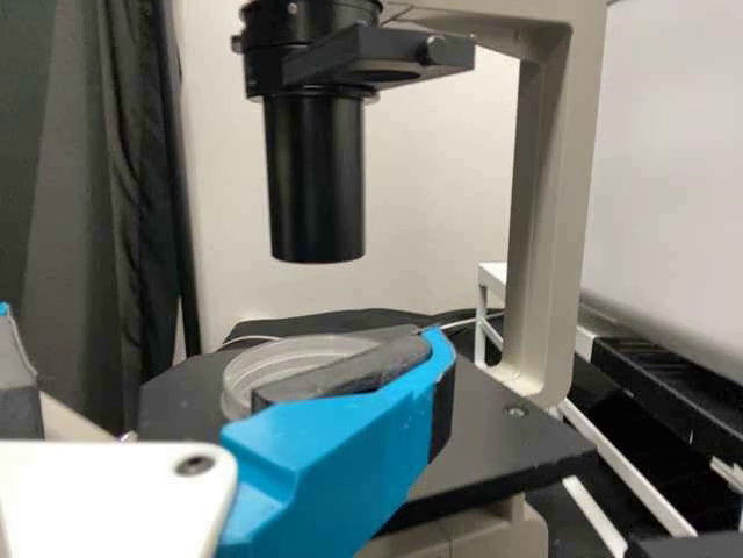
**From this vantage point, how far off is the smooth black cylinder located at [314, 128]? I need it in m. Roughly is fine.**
About 0.20 metres

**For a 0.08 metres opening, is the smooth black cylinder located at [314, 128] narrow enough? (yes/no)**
Yes

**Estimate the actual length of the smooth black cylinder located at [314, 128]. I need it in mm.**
About 66 millimetres

